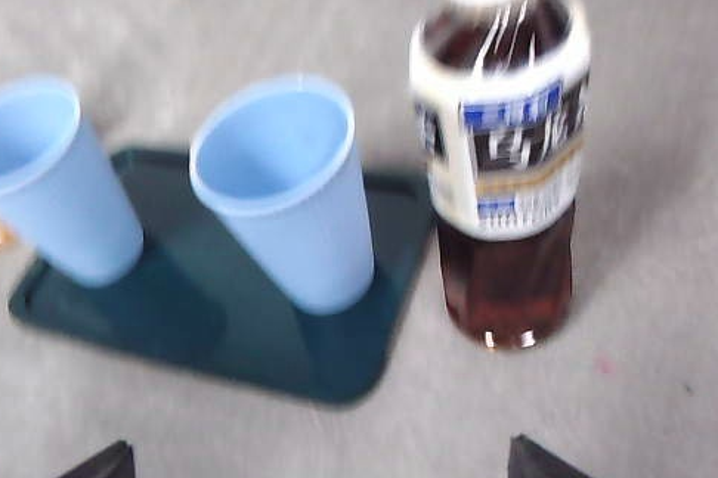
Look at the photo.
**If this image were split down the middle into two tiles, which tile would lack the bottle at pixel (501, 62), right or left?
A: left B: right**
A: left

**To approach the bottle at pixel (501, 62) from its side facing away from the gripper, should you come in from the right or left, in the camera's view?
A: left B: right**
B: right

**Suppose the cup and the bottle at pixel (501, 62) traded spots. Would the cup then be farther from the camera than the bottle at pixel (501, 62)?
A: no B: yes**
A: no

